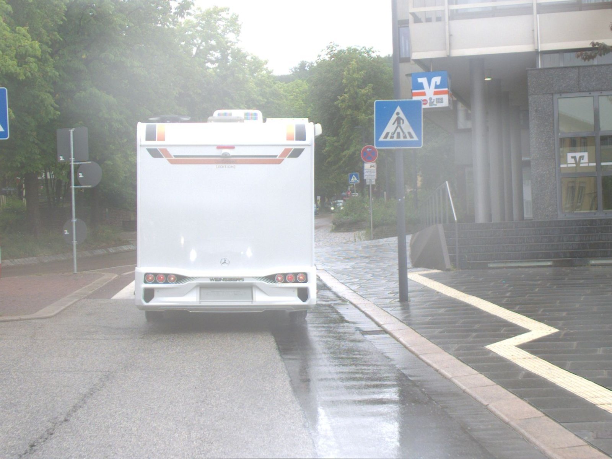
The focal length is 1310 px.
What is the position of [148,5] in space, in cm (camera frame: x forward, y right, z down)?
(4148, -500, -705)

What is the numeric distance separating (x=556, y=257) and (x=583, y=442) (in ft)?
60.2

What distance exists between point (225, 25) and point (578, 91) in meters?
40.3

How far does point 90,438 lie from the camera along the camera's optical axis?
890 centimetres

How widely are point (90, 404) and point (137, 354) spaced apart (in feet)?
17.0

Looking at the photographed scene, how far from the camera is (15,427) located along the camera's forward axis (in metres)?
9.31

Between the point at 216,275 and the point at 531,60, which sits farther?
the point at 531,60

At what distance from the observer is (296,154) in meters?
15.9

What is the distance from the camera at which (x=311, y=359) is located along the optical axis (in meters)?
15.9

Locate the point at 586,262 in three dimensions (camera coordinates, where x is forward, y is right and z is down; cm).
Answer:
(2595, 555, 64)

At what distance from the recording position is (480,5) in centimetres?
3752

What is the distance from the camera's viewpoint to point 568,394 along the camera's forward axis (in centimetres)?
1037

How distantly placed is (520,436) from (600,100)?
986 inches

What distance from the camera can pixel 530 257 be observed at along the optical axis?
87.1ft

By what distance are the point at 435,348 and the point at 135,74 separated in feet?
97.4

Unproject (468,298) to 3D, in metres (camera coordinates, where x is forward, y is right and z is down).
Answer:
(20.23, 2.50, 1.05)

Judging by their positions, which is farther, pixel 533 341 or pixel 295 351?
pixel 295 351

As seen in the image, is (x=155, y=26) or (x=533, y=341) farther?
(x=155, y=26)

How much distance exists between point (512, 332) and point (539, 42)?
23186mm

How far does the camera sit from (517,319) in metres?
16.7

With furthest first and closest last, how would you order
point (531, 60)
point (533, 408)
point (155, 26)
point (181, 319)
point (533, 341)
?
point (155, 26)
point (531, 60)
point (181, 319)
point (533, 341)
point (533, 408)

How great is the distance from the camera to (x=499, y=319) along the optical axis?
1673cm

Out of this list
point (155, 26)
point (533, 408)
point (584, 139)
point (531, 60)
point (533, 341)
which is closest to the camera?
point (533, 408)
